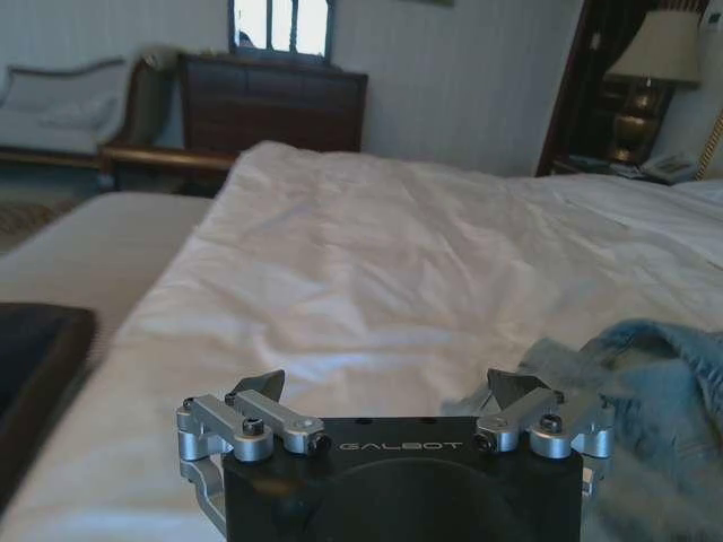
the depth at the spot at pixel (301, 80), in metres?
2.79
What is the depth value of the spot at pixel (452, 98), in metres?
3.41
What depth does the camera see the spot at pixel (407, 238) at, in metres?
0.83
